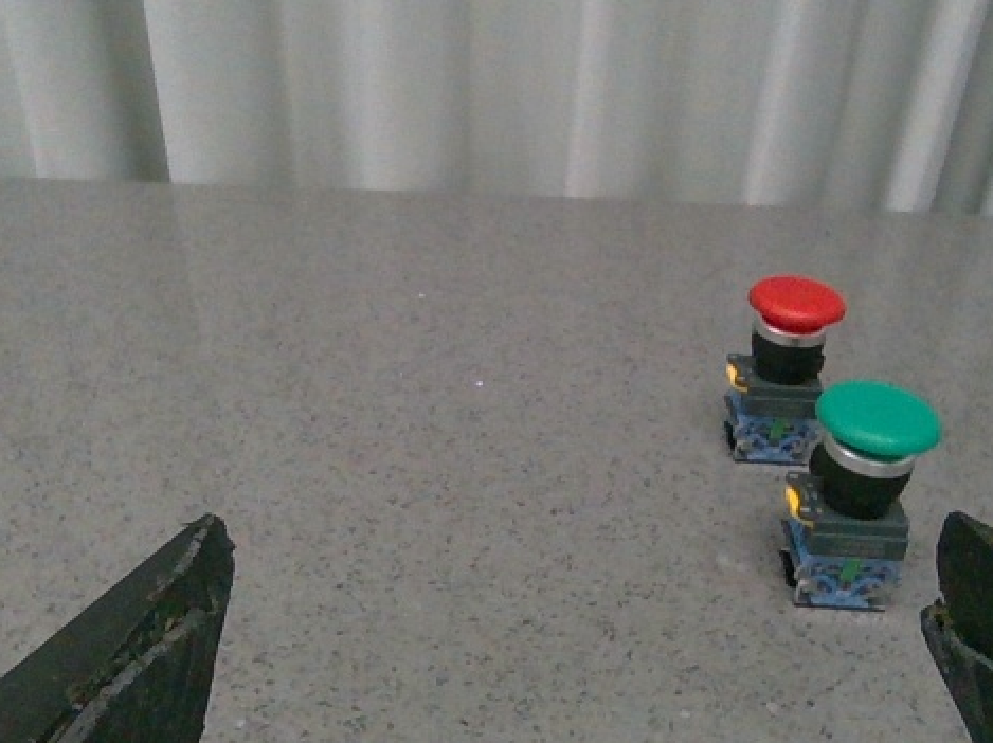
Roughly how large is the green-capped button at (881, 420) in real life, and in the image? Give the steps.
True size ≈ 3.6 cm
Edge pixels: (820, 420), (939, 420)
Size in pixels = 939 − 820 = 119 px
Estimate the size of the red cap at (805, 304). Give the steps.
True size ≈ 3.7 cm
Edge pixels: (752, 304), (843, 304)
Size in pixels = 843 − 752 = 91 px
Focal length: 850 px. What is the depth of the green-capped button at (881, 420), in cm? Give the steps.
Depth = focal length × true size ÷ size in pixels = 850 × 3.6 ÷ 119 = 25.7 cm
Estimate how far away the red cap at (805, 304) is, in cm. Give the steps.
Depth = focal length × true size ÷ size in pixels = 850 × 3.7 ÷ 91 = 34.6 cm
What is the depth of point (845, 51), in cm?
63.0
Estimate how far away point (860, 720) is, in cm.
25.8
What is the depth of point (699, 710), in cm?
26.0
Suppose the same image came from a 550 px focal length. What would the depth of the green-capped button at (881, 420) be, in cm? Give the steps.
Depth = focal length × true size ÷ size in pixels = 550 × 3.6 ÷ 119 = 16.6 cm
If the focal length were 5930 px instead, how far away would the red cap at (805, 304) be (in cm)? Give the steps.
Depth = focal length × true size ÷ size in pixels = 5930 × 3.7 ÷ 91 = 241.1 cm
